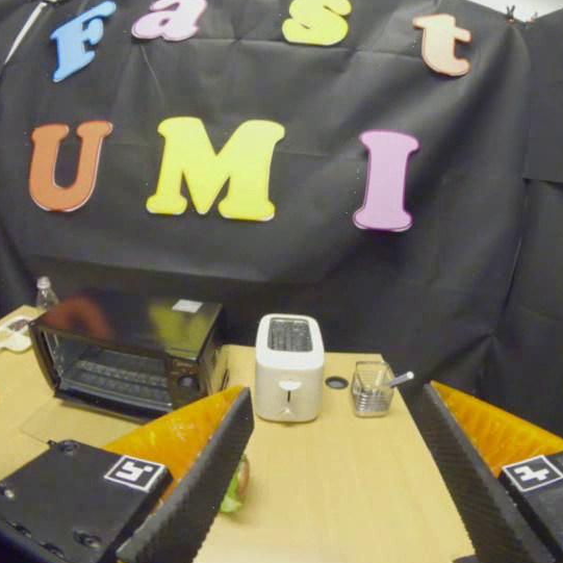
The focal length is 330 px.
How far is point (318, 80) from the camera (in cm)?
78.5
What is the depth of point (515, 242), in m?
0.863
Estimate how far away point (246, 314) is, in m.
0.877
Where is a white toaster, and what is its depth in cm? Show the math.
Location: (287, 380)
Edges: (256, 366), (323, 370)
Size in the image = √((323 − 256)² + (370 − 366)²) = 67 px
Actual size ≈ 11.2 cm
Distance = focal length × actual size / size in the image = 330 × 11.2 / 67 = 55.2 cm
